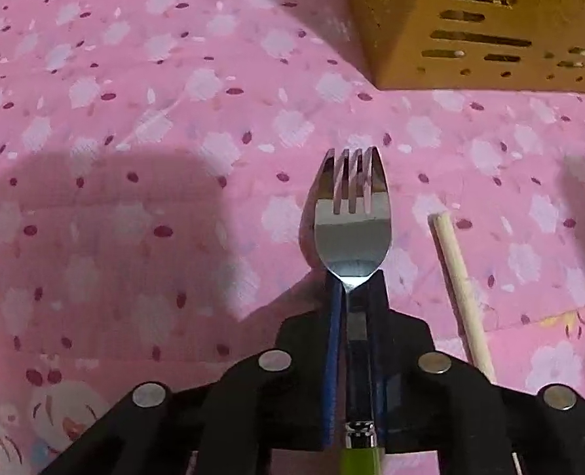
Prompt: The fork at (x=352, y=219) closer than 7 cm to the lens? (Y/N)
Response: N.

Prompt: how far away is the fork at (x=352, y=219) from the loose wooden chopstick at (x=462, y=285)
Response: 4.4 cm.

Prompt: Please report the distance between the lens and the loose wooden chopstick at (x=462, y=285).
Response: 12.7 cm.

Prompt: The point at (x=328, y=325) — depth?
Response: 9.8 cm.

